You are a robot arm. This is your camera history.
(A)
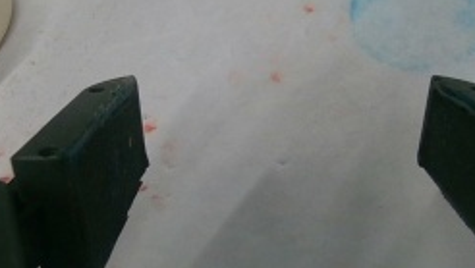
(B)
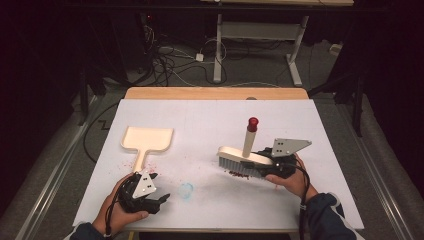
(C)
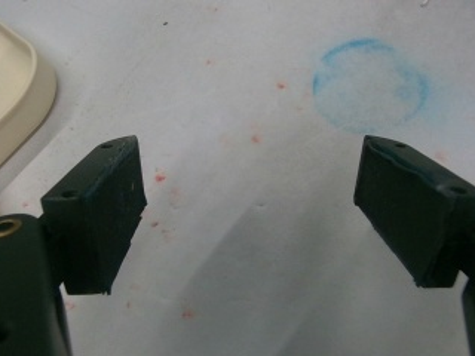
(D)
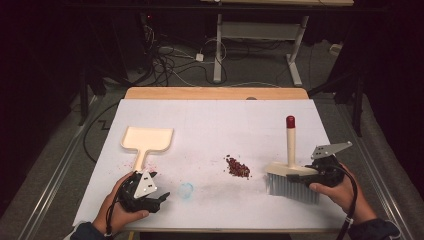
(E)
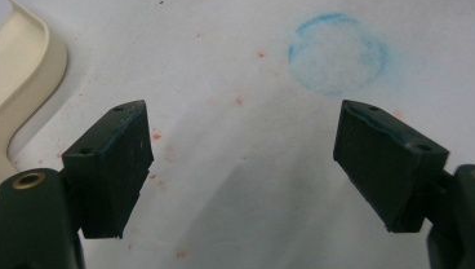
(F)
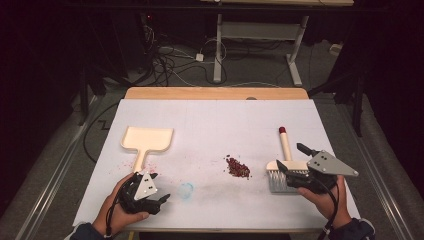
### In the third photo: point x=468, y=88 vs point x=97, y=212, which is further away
Point x=468, y=88

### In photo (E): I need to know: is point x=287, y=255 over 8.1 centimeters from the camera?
Yes

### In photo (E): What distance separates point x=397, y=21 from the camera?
13.9 centimeters

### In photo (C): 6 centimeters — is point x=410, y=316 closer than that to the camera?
No

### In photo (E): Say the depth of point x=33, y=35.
19.3 centimeters

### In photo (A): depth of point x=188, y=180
13.2 centimeters

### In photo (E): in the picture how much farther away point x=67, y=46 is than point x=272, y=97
4.8 centimeters

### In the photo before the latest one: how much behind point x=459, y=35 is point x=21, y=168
2.3 centimeters

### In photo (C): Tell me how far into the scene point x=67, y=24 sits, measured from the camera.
20.4 centimeters

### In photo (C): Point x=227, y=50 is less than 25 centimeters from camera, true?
Yes

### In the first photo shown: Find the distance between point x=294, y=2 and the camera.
14.8 centimeters

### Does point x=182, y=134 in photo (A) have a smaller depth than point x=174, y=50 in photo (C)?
Yes

